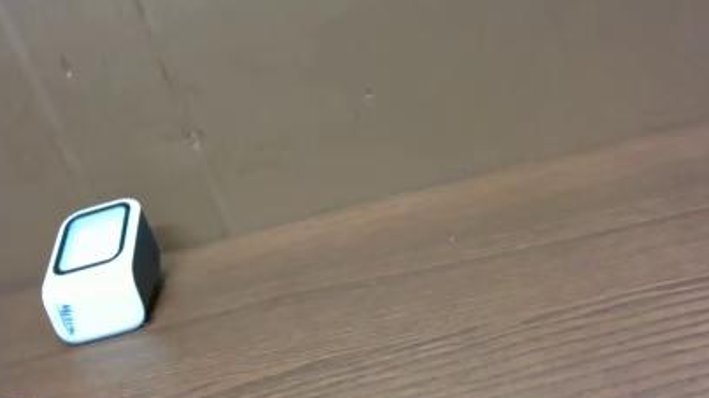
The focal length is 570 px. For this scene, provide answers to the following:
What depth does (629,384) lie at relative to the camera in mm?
323

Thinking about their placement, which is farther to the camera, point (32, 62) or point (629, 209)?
point (32, 62)

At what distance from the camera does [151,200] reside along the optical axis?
0.64 m

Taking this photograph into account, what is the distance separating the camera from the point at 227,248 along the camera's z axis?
62.3cm

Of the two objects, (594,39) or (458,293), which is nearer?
(458,293)

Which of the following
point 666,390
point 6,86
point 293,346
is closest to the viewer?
point 666,390

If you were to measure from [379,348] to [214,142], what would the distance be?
1.052 feet

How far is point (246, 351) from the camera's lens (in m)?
0.44

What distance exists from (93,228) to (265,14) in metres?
0.27

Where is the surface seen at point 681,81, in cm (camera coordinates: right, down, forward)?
(33.3, -11.9, 60.8)

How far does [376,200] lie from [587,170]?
0.710ft

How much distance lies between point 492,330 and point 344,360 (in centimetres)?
10.4

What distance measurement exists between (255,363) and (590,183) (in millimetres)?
352

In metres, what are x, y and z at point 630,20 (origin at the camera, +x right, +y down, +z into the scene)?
(0.270, -0.175, 0.583)

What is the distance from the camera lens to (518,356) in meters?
0.36

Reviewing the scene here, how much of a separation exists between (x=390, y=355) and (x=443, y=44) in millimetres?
331

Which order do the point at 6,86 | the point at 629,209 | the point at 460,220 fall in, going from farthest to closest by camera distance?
the point at 6,86, the point at 460,220, the point at 629,209

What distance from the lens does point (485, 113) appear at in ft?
2.01

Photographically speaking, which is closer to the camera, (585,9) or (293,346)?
(293,346)

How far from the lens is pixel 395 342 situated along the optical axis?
404 mm

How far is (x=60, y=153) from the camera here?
616mm

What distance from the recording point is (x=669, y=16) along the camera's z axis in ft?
1.91

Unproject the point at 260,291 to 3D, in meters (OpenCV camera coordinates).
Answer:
(-0.087, 0.086, 0.518)
